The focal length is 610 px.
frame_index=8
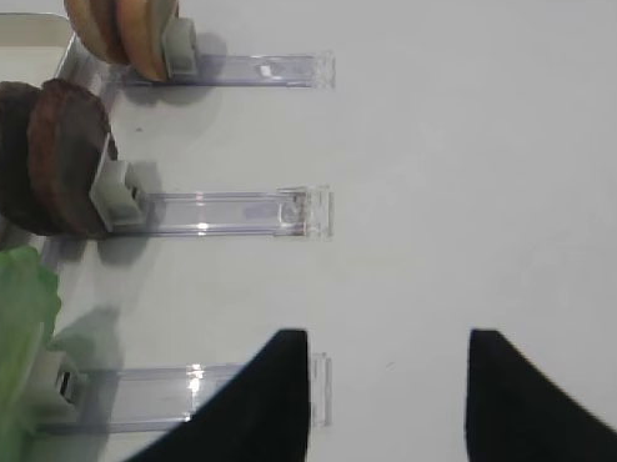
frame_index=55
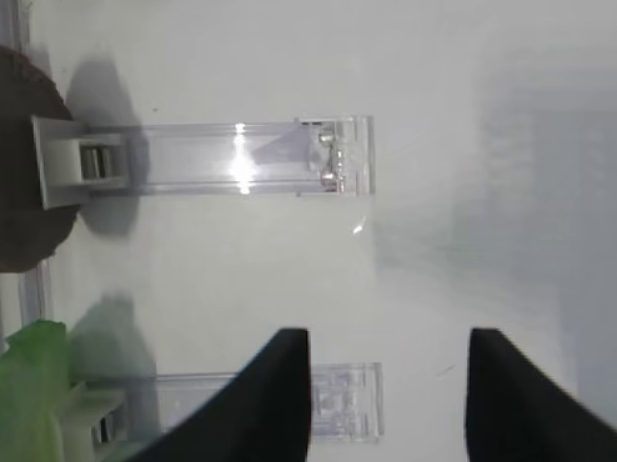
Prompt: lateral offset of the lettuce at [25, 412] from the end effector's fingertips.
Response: 15 cm left

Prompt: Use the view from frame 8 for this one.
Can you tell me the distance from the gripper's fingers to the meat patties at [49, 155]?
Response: 27 cm

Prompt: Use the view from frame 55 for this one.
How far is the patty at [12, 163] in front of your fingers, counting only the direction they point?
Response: 13 cm

